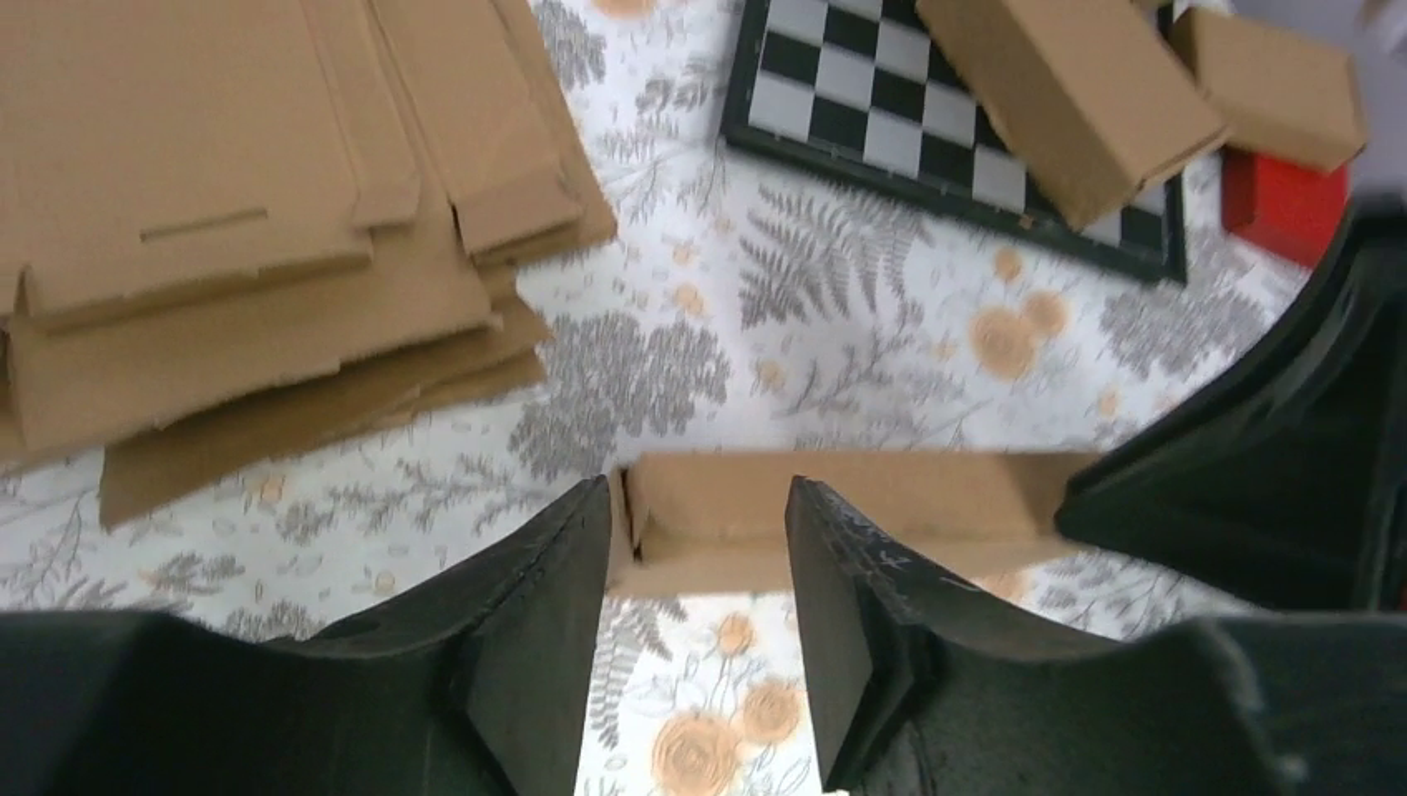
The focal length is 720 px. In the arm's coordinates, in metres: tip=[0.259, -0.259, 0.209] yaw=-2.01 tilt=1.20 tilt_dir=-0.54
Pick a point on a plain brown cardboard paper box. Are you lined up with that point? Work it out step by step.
Plain brown cardboard paper box: pixel (964, 504)
Going straight down, the gripper lands at: (642, 534)
Offset right in the picture ≈ 0.108 m
Offset up in the picture ≈ 0.014 m
Picture right, in the arm's axes = (cos(yaw), sin(yaw)) = (cos(-2.01), sin(-2.01)) = (-0.425, -0.905)
Picture up, in the arm's axes = (-sin(yaw), cos(yaw)) = (0.905, -0.425)
Move = offset right × picture right + offset up × picture up = 0.108 × (-0.425, -0.905) + 0.014 × (0.905, -0.425) = (-0.033, -0.104) m
New position = tip + move = (0.259, -0.259) + (-0.033, -0.104) = (0.226, -0.363) m
Distance to move = √((-0.033)² + (-0.104)²) = 0.109 m
Lined up (within 0.02 m)? 0.109 ≥ 0.02, so no
